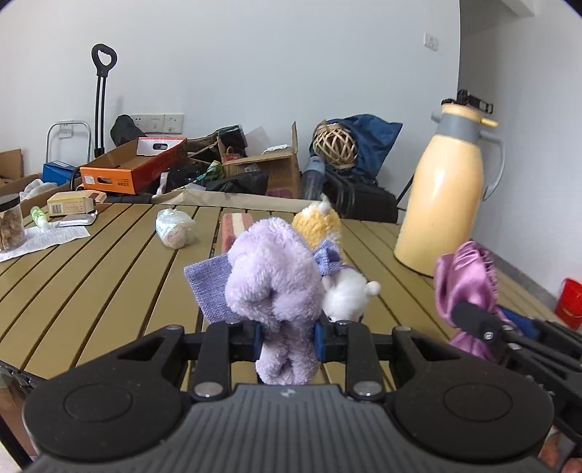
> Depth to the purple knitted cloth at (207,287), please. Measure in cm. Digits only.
21.9
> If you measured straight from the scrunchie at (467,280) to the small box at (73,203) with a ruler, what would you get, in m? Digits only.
0.714
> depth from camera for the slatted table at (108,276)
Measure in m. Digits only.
0.318
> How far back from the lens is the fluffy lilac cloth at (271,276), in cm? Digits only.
10.9
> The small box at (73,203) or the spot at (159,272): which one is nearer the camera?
spot at (159,272)
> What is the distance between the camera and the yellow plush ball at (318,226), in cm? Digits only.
27.9
